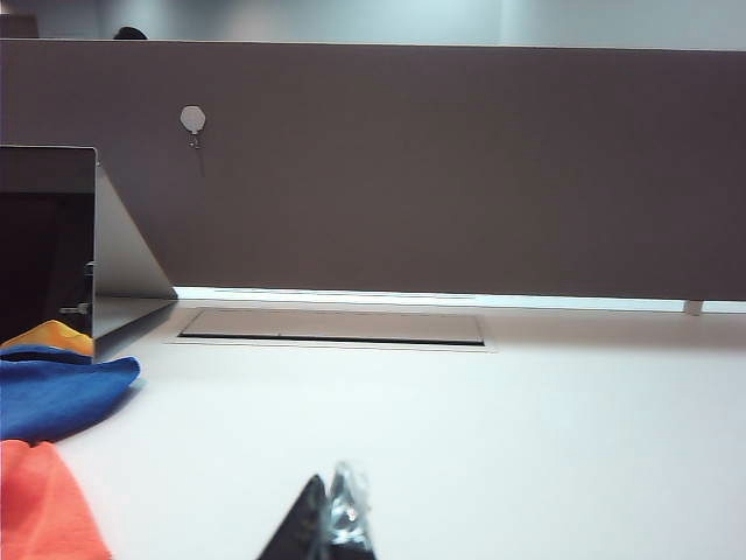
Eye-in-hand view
The orange cloth at 48,522 is positioned to the gripper's left.
The along-axis distance from the fingertips to the orange cloth at 48,522 works out to 5.2 in.
